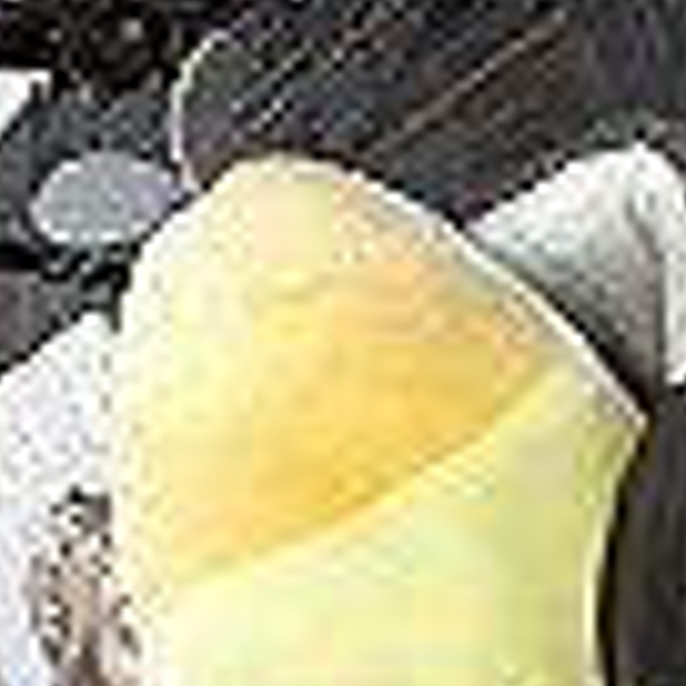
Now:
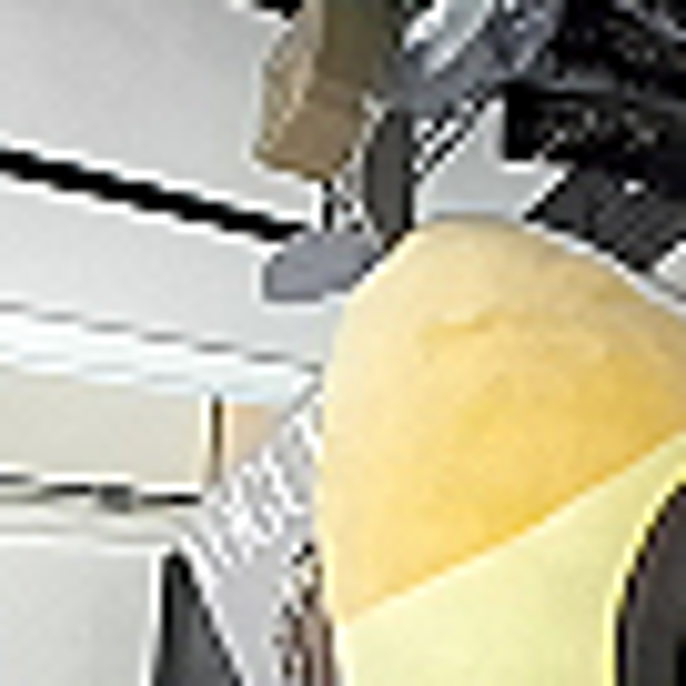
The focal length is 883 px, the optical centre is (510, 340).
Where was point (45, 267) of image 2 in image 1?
out of view
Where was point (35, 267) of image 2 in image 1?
out of view
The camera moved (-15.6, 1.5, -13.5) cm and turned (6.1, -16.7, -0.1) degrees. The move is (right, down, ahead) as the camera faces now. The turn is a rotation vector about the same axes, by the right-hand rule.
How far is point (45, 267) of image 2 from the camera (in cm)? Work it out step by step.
Match in image 1: out of view, so can't triangulate
Depth ~ 99.4 cm
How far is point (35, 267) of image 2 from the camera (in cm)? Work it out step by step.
Match in image 1: out of view, so can't triangulate
Depth ~ 99.1 cm
